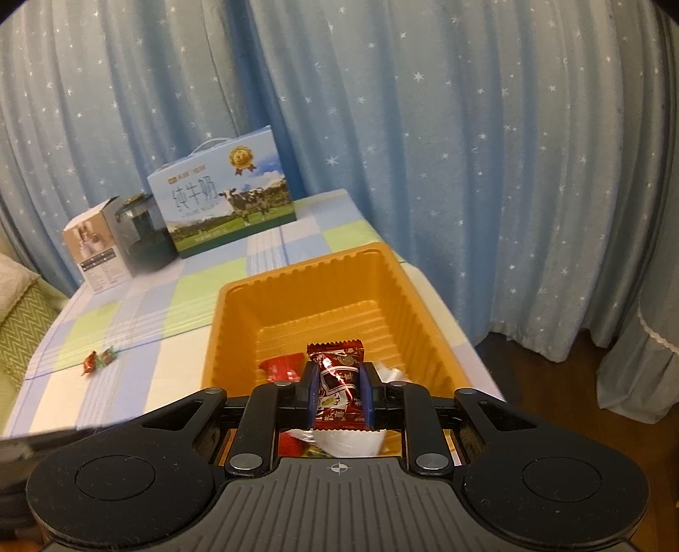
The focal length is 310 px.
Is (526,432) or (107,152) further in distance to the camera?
(107,152)

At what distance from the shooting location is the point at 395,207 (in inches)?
32.77

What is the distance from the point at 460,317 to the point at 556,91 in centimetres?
79.3

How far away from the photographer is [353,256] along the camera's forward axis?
0.383 metres

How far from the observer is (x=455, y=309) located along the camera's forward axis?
3.335ft

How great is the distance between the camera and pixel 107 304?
1.842 feet

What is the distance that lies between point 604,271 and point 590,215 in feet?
1.119

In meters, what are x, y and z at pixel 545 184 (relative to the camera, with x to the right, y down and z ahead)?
(0.607, -0.320, 0.746)

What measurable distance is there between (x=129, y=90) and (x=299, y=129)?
0.549 m

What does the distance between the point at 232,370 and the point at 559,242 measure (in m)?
0.965

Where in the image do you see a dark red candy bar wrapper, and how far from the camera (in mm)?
(338, 370), 139 mm

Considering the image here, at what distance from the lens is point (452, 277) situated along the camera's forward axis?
0.936 metres

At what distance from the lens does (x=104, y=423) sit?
0.312 m

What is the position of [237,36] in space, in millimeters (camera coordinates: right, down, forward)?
(-244, -628, 557)

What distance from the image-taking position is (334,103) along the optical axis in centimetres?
68.0

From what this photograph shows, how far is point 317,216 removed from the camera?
65.2 cm

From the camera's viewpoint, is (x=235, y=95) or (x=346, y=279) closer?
(x=346, y=279)

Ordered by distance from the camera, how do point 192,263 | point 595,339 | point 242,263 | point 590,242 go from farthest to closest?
point 595,339 > point 590,242 > point 192,263 > point 242,263
